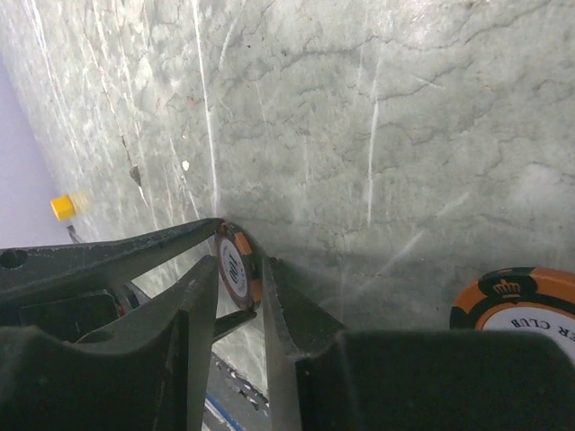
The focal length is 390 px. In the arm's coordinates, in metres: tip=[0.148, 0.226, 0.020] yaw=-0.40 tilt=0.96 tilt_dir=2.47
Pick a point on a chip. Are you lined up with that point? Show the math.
Chip: at (543, 300)
Going straight down, the gripper lands at: (251, 256)
Offset right in the picture ~ 0.083 m
Offset up in the picture ~ 0.050 m (measured parallel to the ground, though from here the point appears below the landing spot)
Picture right, in the arm's axes = (cos(yaw), sin(yaw)) = (cos(-0.40), sin(-0.40)) = (0.921, -0.389)
Picture up, in the arm's axes = (-sin(yaw), cos(yaw)) = (0.389, 0.921)
Move = offset right * picture right + offset up * picture up = 0.083 * (0.921, -0.389) + 0.050 * (0.389, 0.921) = (0.096, 0.014) m
Target = tip + move = (0.148, 0.226) + (0.096, 0.014) = (0.244, 0.240) m
Length of the move = sqrt(0.096**2 + 0.014**2) = 0.097 m
Lined up (within 0.02 m)? 0.097 >= 0.02, so no
